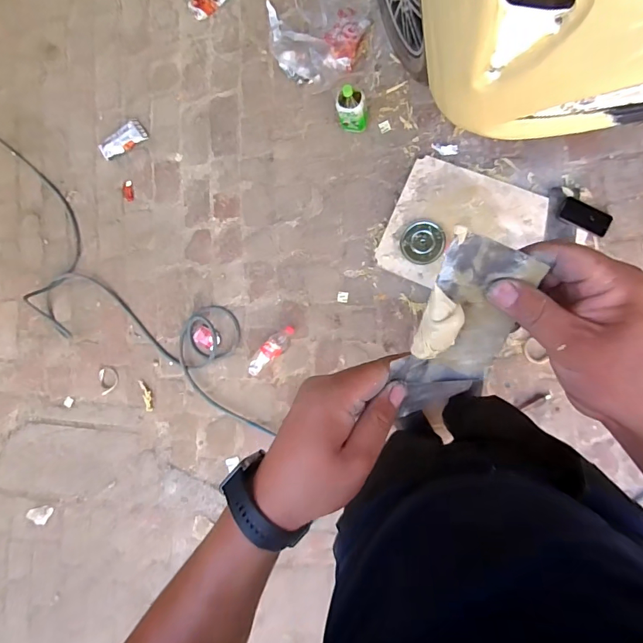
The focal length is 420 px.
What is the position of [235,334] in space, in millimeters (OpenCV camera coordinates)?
(-309, 46, 1512)

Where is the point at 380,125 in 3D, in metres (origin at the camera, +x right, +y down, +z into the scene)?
(0.199, -0.662, 1.393)

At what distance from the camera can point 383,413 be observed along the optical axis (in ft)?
1.012

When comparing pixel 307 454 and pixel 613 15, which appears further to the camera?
pixel 613 15

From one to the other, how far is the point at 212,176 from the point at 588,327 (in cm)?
149.1

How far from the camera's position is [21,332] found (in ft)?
5.454

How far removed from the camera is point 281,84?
148.4cm

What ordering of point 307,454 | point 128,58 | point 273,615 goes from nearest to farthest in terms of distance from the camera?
point 307,454, point 273,615, point 128,58

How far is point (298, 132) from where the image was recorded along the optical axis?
4.799 feet

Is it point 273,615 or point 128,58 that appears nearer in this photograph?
point 273,615

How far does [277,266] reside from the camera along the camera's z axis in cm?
148.2

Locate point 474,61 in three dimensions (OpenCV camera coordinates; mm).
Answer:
(314, -533, 840)

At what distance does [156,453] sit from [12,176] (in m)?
1.225

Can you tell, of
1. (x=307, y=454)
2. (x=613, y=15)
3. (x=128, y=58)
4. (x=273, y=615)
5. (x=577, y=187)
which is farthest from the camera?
(x=128, y=58)

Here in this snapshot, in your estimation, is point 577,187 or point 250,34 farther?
point 250,34

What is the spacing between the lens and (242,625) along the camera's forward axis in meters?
0.348

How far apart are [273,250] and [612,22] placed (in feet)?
3.488

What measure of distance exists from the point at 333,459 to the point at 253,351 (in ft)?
4.145

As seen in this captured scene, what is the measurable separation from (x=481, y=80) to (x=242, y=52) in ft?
3.279

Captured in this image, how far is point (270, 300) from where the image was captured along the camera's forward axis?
1509 mm

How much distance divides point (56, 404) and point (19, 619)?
0.858m

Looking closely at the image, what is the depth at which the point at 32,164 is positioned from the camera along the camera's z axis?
1.621m

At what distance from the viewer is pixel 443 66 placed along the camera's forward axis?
915 mm
